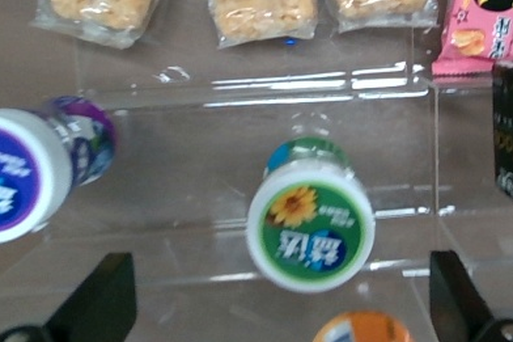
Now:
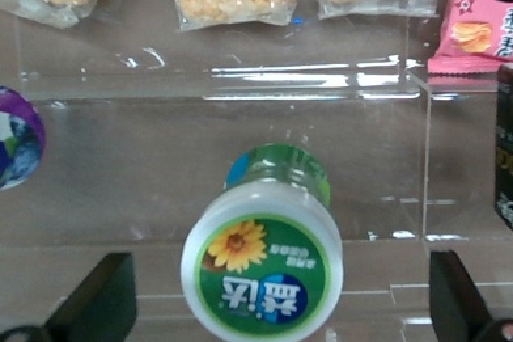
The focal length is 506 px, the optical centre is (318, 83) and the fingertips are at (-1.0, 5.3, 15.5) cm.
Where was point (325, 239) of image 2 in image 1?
[361, 203]
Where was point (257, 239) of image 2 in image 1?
[310, 201]
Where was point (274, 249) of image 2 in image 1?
[322, 210]
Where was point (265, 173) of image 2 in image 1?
[308, 154]
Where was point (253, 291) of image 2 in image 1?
[304, 243]
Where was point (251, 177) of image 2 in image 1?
[298, 157]
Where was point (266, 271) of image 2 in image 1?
[315, 228]
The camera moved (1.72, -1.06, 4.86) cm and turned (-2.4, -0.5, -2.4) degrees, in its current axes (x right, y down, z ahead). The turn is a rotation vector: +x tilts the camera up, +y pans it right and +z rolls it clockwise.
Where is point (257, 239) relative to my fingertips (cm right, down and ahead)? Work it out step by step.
In image 1: (310, 201)
Lens distortion: small
With the camera's turn undone = (310, 201) rotated by (2.4, 0.5, 2.4) degrees = (310, 179)
Disparity in y = 179 − 239 = -60 px
Pixels from centre = 179 − 83 = 96 px
Depth = (focal length × move down − pixels from centre × move ahead) / disparity = (506 × (-1.06) − 96 × 4.86) / (-60) = (-536.36 − 466.56) / (-60) = -1002.92 / (-60) = 16.7 cm
Right of the camera = (x − centre x) × depth / focal length = (257 − 318) × 16.7 / 506 = -2.0 cm
Down from the camera = (y − centre y) × depth / focal length = (239 − 83) × 16.7 / 506 = 5.1 cm
Offset = (right, down, depth) − fingertips = (-2.0, 5.1, 16.7) − (-1.0, 5.3, 15.5) = (-1.0, -0.2, 1.2) cm
Between the fingers? maybe
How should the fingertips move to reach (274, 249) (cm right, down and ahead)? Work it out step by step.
In image 1: (322, 210)
Lens distortion: small
With the camera's turn undone = (322, 210) rotated by (2.4, 0.5, 2.4) degrees = (322, 188)
Disparity in y = 188 − 249 = -61 px
Pixels from centre = 188 − 83 = 105 px
Depth = (focal length × move down − pixels from centre × move ahead) / disparity = (506 × (-1.06) − 105 × 4.86) / (-61) = (-536.36 − 510.3) / (-61) = -1046.66 / (-61) = 17.2 cm
Right of the camera = (x − centre x) × depth / focal length = (274 − 318) × 17.2 / 506 = -1.5 cm
Down from the camera = (y − centre y) × depth / focal length = (249 − 83) × 17.2 / 506 = 5.6 cm
Offset = (right, down, depth) − fingertips = (-1.5, 5.6, 17.2) − (-1.0, 5.3, 15.5) = (-0.5, 0.3, 1.7) cm
Between the fingers? no
